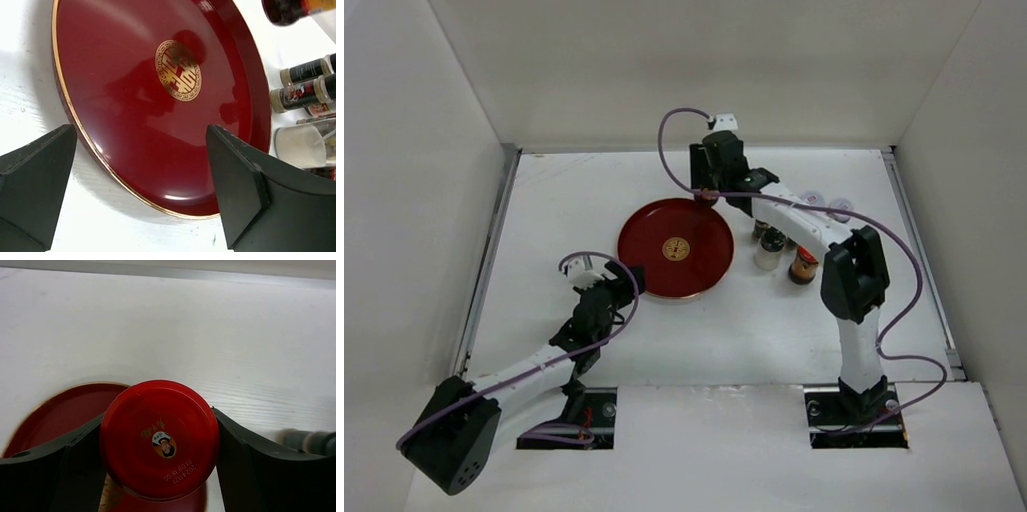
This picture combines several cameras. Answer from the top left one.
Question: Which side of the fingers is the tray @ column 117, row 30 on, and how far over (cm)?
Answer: Left 2.5 centimeters

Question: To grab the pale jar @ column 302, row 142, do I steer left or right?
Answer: Right

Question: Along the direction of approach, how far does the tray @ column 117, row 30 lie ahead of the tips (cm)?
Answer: About 13.9 centimeters

